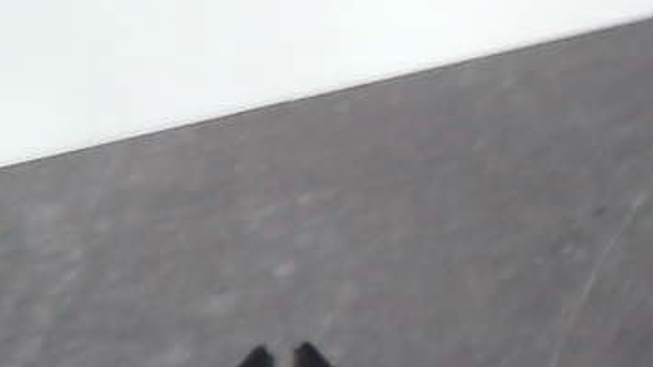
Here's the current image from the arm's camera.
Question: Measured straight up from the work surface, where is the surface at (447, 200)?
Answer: Its height is 0.0 cm.

